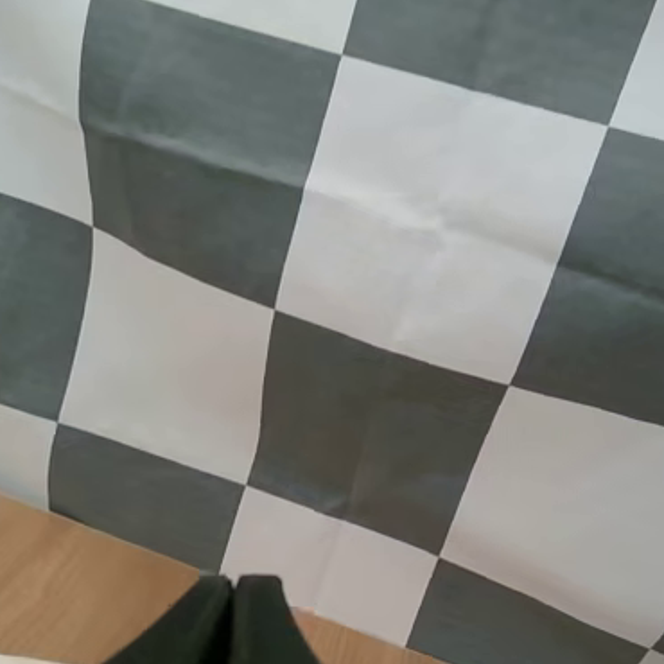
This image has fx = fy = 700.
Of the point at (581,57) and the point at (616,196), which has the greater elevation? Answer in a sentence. The one that's higher is the point at (581,57).
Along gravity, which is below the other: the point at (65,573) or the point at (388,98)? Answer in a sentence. Of the point at (65,573) and the point at (388,98), the point at (65,573) is lower.
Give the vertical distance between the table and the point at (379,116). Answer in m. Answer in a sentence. Relative to the table, the height of the point at (379,116) is 0.359 m.
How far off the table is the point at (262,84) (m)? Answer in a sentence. The point at (262,84) is 0.357 m above the table.
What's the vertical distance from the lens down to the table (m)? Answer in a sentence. The camera is 0.380 m above the table.
